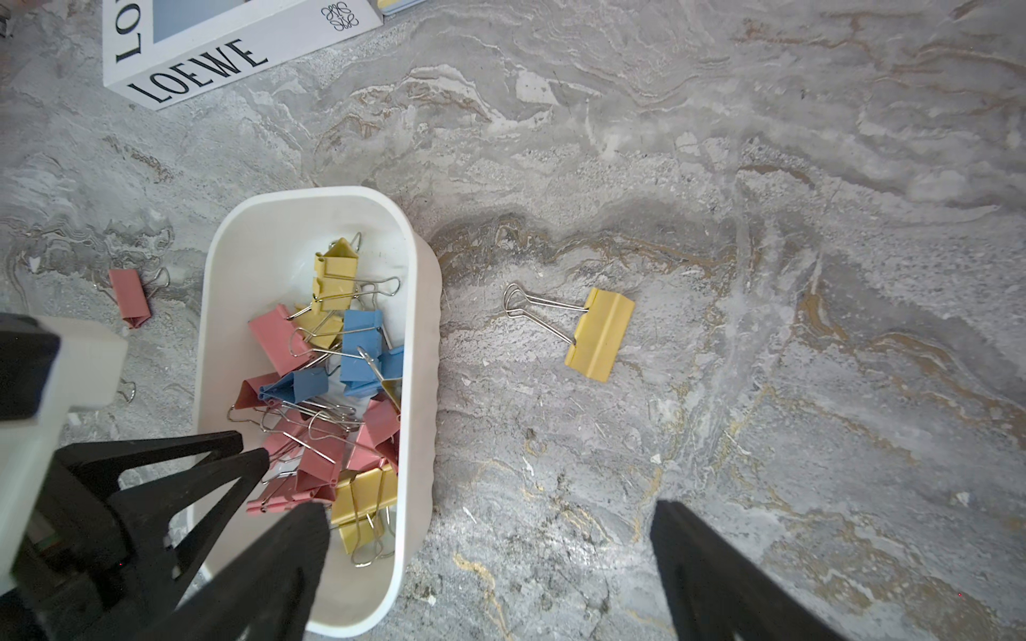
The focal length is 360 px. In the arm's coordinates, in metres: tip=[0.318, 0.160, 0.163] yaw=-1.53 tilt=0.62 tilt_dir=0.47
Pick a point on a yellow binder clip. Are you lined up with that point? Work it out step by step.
Yellow binder clip: pixel (596, 339)
Where the gripper would land, going straight down: (560, 419)
Error right in the picture ≈ 0.025 m
Error up in the picture ≈ 0.050 m
Picture right, in the arm's axes = (cos(yaw), sin(yaw)) = (cos(-1.53), sin(-1.53)) = (0.041, -0.999)
Picture up, in the arm's axes = (-sin(yaw), cos(yaw)) = (0.999, 0.041)
Move = error right × picture right + error up × picture up = 0.025 × (0.041, -0.999) + 0.050 × (0.999, 0.041) = (0.051, -0.023) m
New position = tip + move = (0.318, 0.160) + (0.051, -0.023) = (0.369, 0.137) m
Distance to move = √(0.051² + (-0.023)²) = 0.056 m
Lined up (within 0.02 m)? 0.056 ≥ 0.02, so no
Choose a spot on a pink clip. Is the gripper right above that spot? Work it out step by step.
Pink clip: pixel (126, 283)
Where the gripper would land, going straight down: (560, 419)
Error right in the picture ≈ -0.414 m
Error up in the picture ≈ 0.101 m
Picture right, in the arm's axes = (cos(yaw), sin(yaw)) = (cos(-1.53), sin(-1.53)) = (0.041, -0.999)
Picture up, in the arm's axes = (-sin(yaw), cos(yaw)) = (0.999, 0.041)
Move = error right × picture right + error up × picture up = -0.414 × (0.041, -0.999) + 0.101 × (0.999, 0.041) = (0.084, 0.418) m
New position = tip + move = (0.318, 0.160) + (0.084, 0.418) = (0.402, 0.578) m
Distance to move = √(0.084² + 0.418²) = 0.426 m
Lined up (within 0.02 m)? 0.426 ≥ 0.02, so no
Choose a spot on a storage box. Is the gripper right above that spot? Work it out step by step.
Storage box: pixel (179, 47)
Where the gripper would land, going straight down: (560, 419)
Error right in the picture ≈ -0.316 m
Error up in the picture ≈ 0.285 m
Picture right, in the arm's axes = (cos(yaw), sin(yaw)) = (cos(-1.53), sin(-1.53)) = (0.041, -0.999)
Picture up, in the arm's axes = (-sin(yaw), cos(yaw)) = (0.999, 0.041)
Move = error right × picture right + error up × picture up = -0.316 × (0.041, -0.999) + 0.285 × (0.999, 0.041) = (0.272, 0.327) m
New position = tip + move = (0.318, 0.160) + (0.272, 0.327) = (0.590, 0.487) m
Distance to move = √(0.272² + 0.327²) = 0.425 m
Lined up (within 0.02 m)? 0.425 ≥ 0.02, so no
